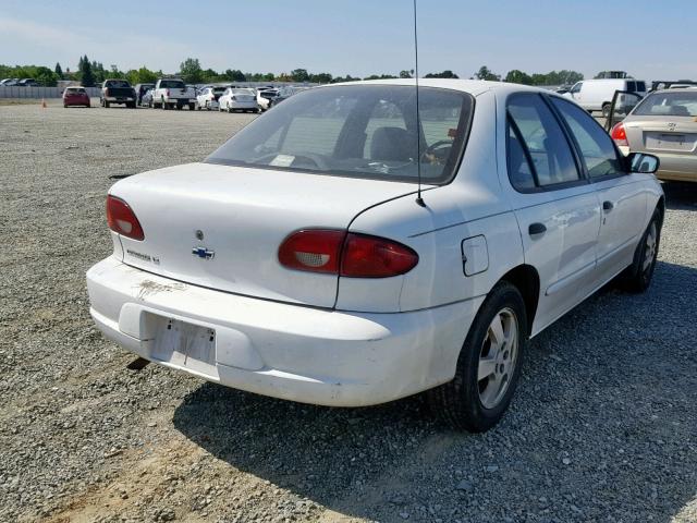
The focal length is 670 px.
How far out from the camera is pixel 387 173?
2.96 metres

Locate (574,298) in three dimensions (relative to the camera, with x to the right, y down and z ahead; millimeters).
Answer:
(1337, 216, 3939)

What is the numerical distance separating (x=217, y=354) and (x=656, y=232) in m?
4.27

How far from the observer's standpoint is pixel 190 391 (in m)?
3.44

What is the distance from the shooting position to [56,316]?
4426 mm

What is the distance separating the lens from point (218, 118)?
31.3 meters

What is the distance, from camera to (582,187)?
3.82 meters

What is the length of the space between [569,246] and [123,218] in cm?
230

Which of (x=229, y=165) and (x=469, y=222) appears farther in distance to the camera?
(x=229, y=165)

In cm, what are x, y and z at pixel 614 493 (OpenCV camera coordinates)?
(107, 93, 267)

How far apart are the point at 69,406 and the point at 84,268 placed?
8.21ft

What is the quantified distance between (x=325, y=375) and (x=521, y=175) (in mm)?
1493

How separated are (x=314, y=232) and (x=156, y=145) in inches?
573

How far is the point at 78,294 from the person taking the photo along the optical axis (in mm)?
4859

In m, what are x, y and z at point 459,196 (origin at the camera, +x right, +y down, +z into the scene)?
(0.46, -0.27, 2.80)

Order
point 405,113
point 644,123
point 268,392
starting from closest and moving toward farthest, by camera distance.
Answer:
point 268,392 < point 405,113 < point 644,123

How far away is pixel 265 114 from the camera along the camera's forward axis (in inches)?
151

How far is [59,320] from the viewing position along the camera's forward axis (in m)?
4.35

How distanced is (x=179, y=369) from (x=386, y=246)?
39.4 inches

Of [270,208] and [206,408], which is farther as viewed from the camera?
[206,408]

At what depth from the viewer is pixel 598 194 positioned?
13.1 ft

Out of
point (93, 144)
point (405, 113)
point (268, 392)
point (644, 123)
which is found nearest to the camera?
point (268, 392)
